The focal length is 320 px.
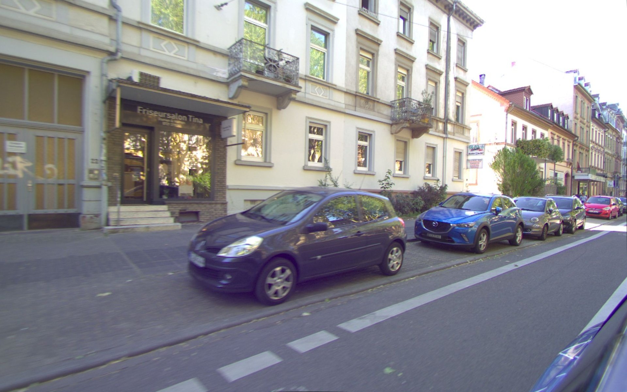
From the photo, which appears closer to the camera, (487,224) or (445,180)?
(487,224)

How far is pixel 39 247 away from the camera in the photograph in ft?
19.9

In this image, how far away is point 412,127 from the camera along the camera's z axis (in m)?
17.2

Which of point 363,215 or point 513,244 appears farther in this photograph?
point 513,244

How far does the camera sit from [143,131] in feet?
30.1

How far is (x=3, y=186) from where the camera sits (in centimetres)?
728

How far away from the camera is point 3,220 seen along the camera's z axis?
23.9ft

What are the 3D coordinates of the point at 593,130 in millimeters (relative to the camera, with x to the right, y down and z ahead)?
(40884, -8509, 46566)

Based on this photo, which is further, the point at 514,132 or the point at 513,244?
the point at 514,132

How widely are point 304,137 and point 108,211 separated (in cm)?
703

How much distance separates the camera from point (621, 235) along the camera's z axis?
12.6 meters

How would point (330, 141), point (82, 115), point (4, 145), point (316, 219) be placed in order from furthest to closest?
point (330, 141) → point (82, 115) → point (4, 145) → point (316, 219)

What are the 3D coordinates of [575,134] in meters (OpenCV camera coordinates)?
(31.76, -6.69, 38.74)

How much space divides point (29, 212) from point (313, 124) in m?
9.27

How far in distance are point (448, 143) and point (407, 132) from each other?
415cm

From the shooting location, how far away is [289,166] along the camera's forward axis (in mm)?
12205

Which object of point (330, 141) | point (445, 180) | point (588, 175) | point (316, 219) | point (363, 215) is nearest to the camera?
point (316, 219)

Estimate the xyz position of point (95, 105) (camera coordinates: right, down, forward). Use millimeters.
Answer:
(-5327, -2077, 8075)

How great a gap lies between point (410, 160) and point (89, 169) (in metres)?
14.3

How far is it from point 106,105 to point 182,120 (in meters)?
1.92

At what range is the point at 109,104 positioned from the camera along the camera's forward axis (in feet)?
27.4

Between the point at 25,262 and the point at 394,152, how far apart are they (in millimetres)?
14535

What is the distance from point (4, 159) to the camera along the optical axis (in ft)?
23.8
